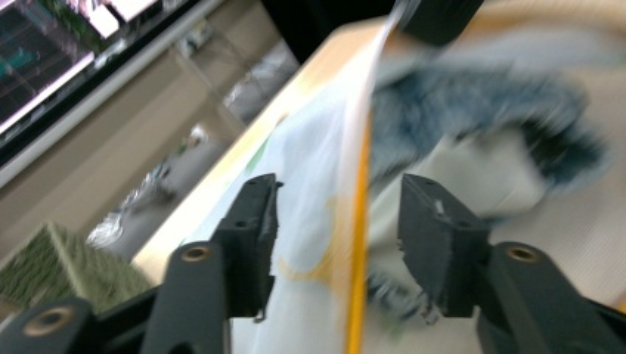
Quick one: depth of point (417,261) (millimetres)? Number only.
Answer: 91
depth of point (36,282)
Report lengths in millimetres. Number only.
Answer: 359
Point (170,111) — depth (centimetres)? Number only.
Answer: 154.7
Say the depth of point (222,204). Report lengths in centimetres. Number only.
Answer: 41.2
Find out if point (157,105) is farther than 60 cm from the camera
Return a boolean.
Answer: True
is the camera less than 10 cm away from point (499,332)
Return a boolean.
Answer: True
